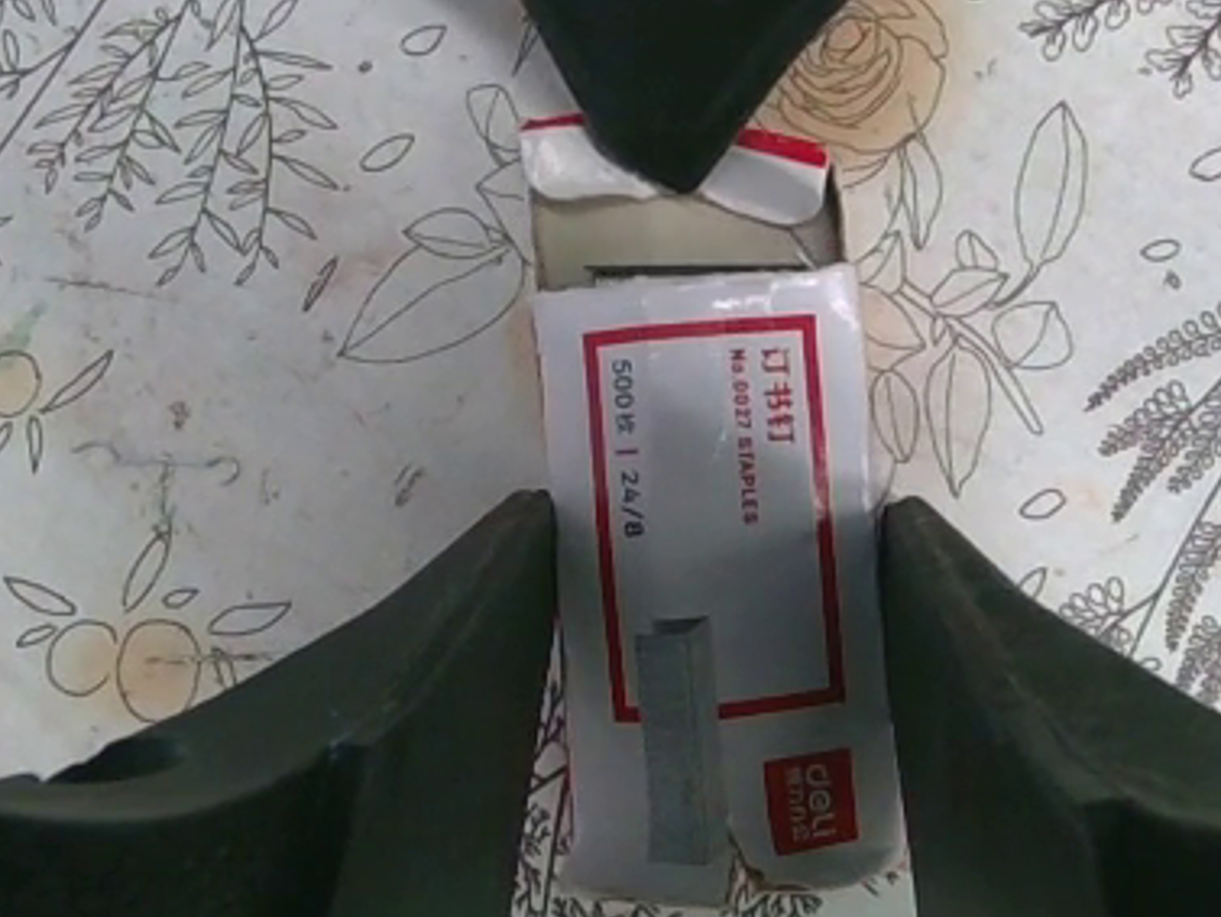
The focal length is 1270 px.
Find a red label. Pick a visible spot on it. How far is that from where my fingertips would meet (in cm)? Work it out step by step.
Where the fingertips would meet: at (713, 525), depth: about 14.9 cm
Red label: at (814, 818), depth: about 13.7 cm
Forward = object depth - fingertip depth = 13.7 - 14.9 = -1.2 cm
Right of the fingertips: about 1.1 cm
Down from the fingertips: about 3.1 cm
Straight-line distance = sqrt(forward^2 + right^2 + down^2) = sqrt((-1.2)^2 + 1.1^2 + 3.1^2) = 3.5 cm
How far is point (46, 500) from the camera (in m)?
0.159
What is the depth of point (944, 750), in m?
0.107
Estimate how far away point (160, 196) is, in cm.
16.3
